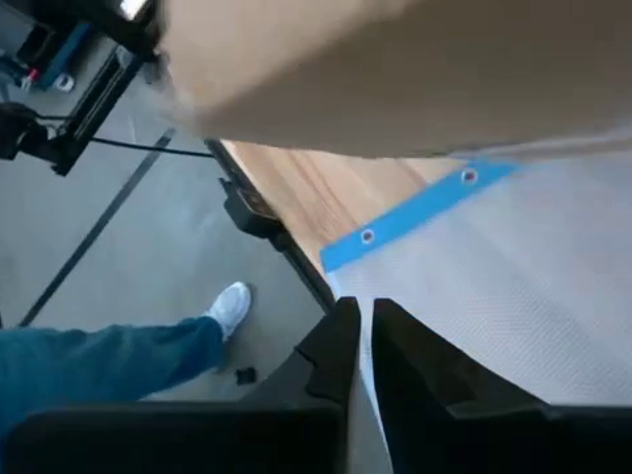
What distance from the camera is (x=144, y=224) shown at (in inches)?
70.74

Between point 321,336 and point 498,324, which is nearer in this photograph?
point 321,336

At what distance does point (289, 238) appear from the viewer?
47.7 cm

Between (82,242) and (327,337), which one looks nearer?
(327,337)

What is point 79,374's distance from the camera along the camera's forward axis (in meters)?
0.788

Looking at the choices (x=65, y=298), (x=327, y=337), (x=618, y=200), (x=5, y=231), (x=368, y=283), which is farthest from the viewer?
(x=5, y=231)

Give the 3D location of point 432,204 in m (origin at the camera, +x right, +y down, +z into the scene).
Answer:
(0.109, -0.030, 0.396)

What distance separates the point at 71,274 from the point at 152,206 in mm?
599

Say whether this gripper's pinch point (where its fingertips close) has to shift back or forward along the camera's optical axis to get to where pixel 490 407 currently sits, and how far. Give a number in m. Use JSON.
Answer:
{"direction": "back", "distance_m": 0.053}

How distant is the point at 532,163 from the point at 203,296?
1333mm

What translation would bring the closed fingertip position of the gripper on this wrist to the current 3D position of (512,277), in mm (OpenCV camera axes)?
(150, 14, 238)

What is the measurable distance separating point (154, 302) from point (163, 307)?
0.061m

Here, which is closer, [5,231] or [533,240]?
[533,240]

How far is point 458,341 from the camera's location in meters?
0.358

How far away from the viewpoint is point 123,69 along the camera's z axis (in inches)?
28.37

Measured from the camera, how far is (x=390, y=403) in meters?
0.083

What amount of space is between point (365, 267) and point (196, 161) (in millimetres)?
1427

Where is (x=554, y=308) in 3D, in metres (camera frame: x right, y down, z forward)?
(0.185, 0.056, 0.325)

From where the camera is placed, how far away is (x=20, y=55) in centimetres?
229.2

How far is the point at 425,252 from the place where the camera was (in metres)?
0.390

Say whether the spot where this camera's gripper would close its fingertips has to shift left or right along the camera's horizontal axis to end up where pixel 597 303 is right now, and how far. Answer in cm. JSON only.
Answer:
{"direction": "right", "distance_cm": 19.7}

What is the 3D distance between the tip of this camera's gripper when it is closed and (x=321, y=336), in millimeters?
30

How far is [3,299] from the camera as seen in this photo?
232.5 cm

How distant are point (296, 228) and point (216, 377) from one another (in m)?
1.091

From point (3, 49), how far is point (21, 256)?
1079 mm

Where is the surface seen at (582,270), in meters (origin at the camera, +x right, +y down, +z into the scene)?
(0.204, 0.026, 0.321)

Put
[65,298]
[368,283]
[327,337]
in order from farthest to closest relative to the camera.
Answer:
[65,298], [368,283], [327,337]
